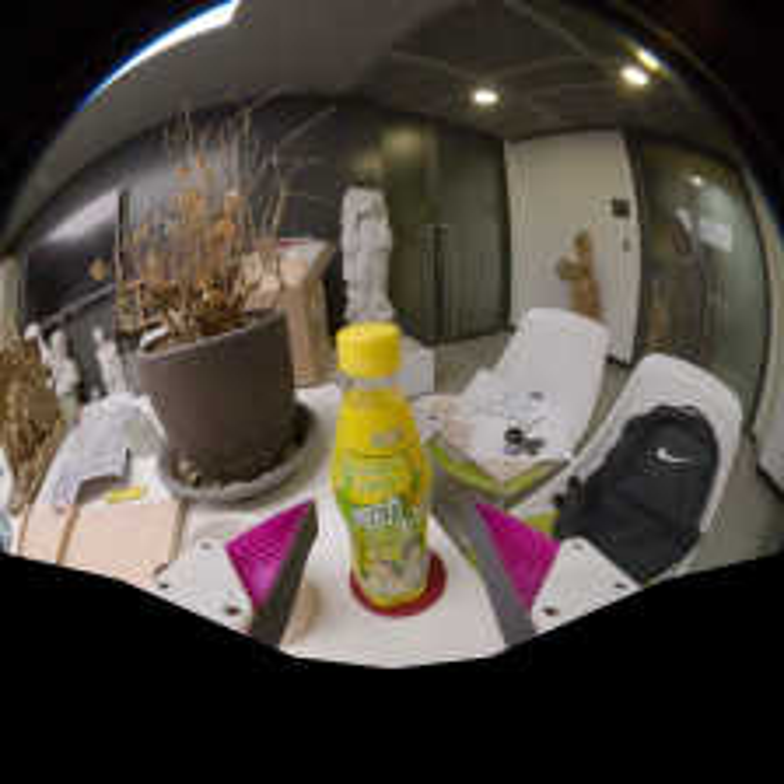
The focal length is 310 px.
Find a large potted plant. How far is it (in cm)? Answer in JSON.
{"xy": [218, 383], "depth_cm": 29.3}
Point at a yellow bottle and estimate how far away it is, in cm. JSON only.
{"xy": [383, 477], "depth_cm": 15.5}
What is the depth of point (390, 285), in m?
2.839
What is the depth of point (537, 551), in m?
0.099
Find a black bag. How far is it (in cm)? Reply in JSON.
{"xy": [607, 509], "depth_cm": 49.2}
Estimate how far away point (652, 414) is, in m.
0.517
